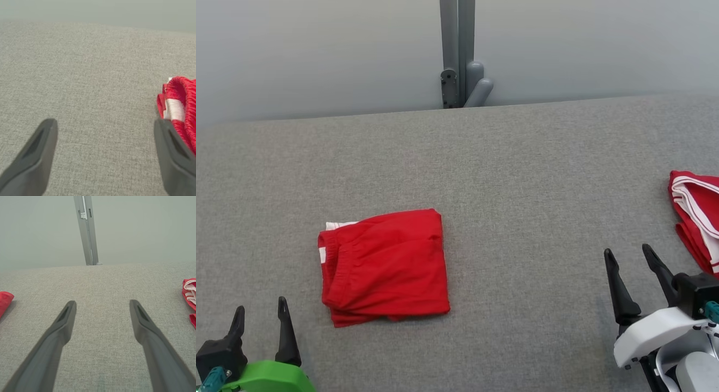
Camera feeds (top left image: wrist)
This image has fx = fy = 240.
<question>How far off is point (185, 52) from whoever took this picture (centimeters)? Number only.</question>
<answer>33.0</answer>
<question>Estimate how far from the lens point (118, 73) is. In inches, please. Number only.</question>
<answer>11.1</answer>
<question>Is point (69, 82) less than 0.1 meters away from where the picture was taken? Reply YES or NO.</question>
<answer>NO.</answer>
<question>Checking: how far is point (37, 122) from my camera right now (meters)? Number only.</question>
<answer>0.217</answer>
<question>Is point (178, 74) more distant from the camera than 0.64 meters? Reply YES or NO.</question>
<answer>NO.</answer>
